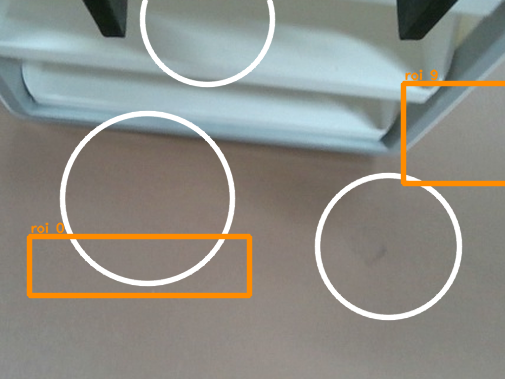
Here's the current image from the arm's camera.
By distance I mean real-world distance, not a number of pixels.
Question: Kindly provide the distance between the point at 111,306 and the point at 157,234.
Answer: ~5.4 centimeters

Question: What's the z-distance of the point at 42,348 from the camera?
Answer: ~26.9 centimeters

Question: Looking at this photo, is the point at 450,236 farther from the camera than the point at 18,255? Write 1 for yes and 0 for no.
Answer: 1

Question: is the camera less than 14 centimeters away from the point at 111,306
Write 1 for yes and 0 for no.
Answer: 0

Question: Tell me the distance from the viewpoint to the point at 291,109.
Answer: ~32.5 centimeters

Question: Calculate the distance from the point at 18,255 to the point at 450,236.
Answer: ~30.0 centimeters

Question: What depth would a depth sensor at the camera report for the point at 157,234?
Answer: ~30.5 centimeters

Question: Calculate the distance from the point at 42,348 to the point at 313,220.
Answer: ~19.3 centimeters

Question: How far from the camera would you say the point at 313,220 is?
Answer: ~32.8 centimeters

